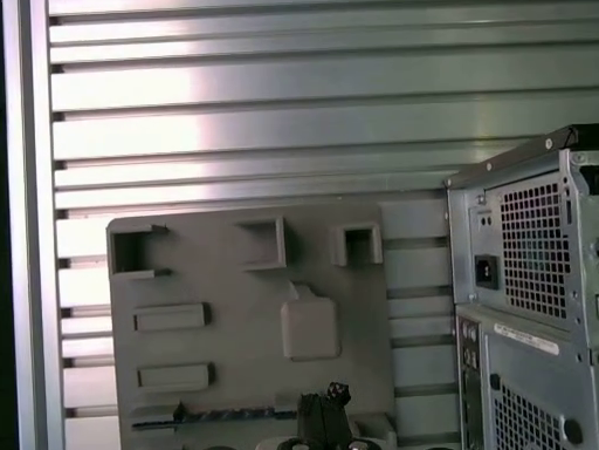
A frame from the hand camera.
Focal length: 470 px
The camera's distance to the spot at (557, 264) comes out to 25.0 centimetres.
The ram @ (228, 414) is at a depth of 35.3 centimetres.
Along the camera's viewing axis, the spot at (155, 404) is 35.4 centimetres out.
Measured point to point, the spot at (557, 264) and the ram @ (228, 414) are 25.2 centimetres apart.
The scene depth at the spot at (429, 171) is 38.2 centimetres.
